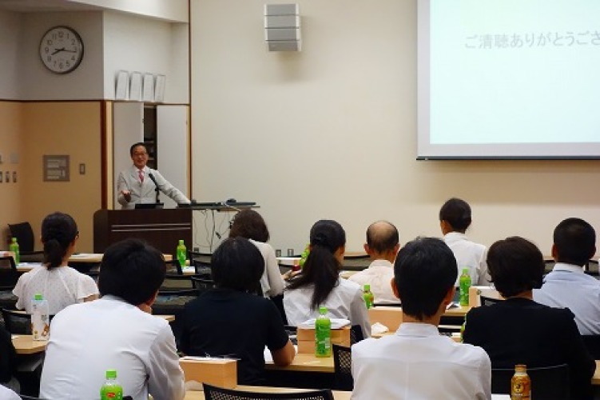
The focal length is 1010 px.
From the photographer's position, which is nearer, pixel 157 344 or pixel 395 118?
pixel 157 344

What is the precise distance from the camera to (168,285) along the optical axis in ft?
24.2

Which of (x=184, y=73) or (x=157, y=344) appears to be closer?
(x=157, y=344)

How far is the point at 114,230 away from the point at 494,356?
24.3 ft

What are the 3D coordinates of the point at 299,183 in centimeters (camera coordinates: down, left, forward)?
(-21, 1, 1286)

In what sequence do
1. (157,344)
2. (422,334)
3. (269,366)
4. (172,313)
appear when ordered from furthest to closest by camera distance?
(172,313)
(269,366)
(157,344)
(422,334)

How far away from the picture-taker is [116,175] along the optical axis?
1221cm

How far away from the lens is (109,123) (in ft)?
39.4

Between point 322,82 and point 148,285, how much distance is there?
932 cm

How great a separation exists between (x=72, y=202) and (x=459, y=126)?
4.73 meters

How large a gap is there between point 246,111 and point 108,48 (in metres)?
2.05

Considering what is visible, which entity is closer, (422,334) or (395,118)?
(422,334)

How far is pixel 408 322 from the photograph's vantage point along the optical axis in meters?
2.91

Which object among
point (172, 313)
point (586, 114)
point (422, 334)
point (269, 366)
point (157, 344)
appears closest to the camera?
point (422, 334)

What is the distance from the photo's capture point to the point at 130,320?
11.3 ft

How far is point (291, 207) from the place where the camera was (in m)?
12.9

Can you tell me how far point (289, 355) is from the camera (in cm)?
442

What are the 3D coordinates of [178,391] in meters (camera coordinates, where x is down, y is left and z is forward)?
(0.67, 0.43, 3.56)

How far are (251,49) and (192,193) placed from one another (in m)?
2.03

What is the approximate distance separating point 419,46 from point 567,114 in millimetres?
1890

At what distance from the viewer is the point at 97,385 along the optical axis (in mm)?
3381

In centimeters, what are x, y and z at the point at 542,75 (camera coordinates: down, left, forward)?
(-143, -279, 1166)

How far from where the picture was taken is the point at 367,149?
12617mm
